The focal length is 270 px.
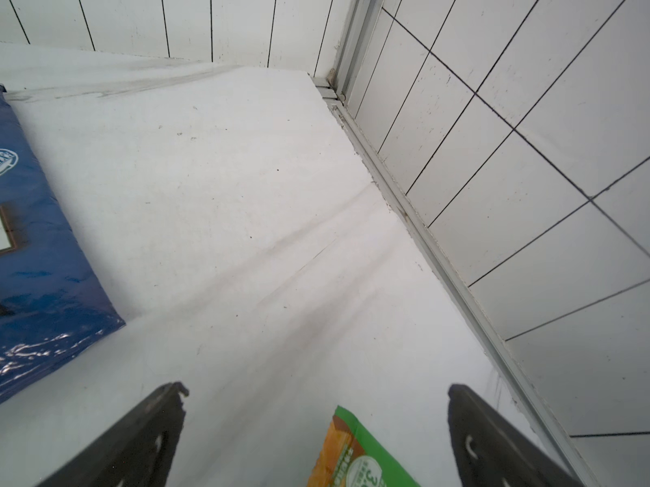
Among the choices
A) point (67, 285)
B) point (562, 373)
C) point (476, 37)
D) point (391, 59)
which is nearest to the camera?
point (67, 285)

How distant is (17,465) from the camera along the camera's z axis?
11.2 centimetres

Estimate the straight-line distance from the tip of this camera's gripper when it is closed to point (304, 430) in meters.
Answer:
0.073

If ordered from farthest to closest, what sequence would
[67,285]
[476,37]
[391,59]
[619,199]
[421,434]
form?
[391,59]
[476,37]
[619,199]
[421,434]
[67,285]

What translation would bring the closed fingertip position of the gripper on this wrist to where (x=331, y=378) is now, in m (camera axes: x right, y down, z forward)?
(0.006, 0.028, 0.076)

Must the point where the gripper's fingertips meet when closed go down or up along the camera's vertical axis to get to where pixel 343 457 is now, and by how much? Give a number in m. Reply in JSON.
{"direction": "down", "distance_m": 0.043}

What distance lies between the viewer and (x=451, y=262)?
307 mm

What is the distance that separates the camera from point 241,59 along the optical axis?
1.234ft

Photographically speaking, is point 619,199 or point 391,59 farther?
point 391,59

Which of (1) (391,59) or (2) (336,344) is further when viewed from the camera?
(1) (391,59)

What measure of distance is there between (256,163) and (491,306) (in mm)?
285

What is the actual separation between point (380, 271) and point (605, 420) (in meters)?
0.205

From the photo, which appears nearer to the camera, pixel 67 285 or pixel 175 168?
pixel 67 285

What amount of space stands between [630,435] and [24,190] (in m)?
0.449

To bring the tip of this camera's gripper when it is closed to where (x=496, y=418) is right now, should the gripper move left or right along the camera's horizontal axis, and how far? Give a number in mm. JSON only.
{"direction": "right", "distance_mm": 50}

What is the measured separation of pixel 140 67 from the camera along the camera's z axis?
0.963ft

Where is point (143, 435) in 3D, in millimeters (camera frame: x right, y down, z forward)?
(-50, 49, 73)

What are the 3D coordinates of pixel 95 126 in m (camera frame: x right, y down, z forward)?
(-0.197, -0.093, 0.227)

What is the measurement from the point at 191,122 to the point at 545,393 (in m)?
0.411

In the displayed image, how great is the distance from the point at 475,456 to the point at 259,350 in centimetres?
12.0

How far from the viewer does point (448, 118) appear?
31.9 centimetres

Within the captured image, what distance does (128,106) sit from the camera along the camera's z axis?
25.2 centimetres

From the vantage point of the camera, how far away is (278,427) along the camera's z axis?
14.8cm

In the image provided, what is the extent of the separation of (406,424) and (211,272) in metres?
0.154

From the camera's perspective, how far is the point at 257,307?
0.182m

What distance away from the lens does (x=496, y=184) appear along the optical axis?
284mm

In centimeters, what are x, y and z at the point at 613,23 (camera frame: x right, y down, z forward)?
(20.2, -14.4, 19.8)
